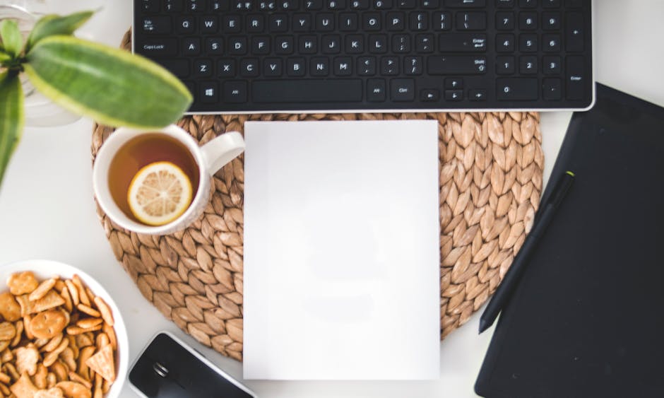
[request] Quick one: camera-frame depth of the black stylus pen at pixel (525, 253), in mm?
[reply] Roughly 728 millimetres.
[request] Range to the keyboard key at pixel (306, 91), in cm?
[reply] Roughly 71.7 centimetres.
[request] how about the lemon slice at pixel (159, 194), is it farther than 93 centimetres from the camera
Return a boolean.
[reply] False
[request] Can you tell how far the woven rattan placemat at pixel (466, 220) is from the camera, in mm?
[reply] Roughly 735 millimetres.
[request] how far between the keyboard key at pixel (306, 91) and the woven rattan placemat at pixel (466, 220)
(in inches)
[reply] Roughly 6.7 inches.
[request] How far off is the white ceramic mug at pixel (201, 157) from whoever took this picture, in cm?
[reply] Roughly 64.8 centimetres.
